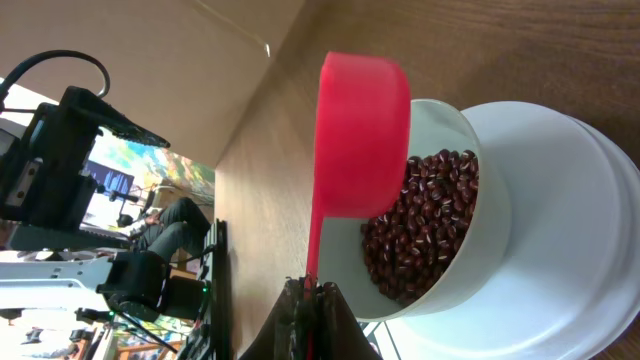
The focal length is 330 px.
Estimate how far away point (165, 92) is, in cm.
89.1
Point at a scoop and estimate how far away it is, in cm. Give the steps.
Location: (363, 116)
Endpoints: (315, 165), (404, 172)
Apparent span = sqrt((404 - 315)^2 + (172 - 165)^2) = 89 px
Real span ≈ 2.8 cm
Distance = focal length * real span / apparent span = 330 * 2.8 / 89 = 10.4 cm
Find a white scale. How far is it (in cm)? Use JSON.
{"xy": [554, 306], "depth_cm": 13.3}
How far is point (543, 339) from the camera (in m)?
0.135
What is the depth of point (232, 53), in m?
0.878
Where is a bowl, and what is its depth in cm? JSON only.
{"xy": [441, 126], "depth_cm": 18.2}
